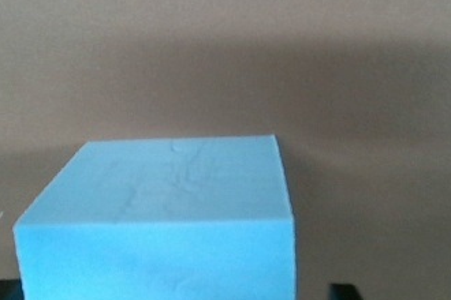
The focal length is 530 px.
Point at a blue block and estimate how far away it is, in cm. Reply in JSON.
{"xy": [156, 244], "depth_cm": 11.0}
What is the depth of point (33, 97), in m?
0.165
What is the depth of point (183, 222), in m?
0.110
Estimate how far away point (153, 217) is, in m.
0.112
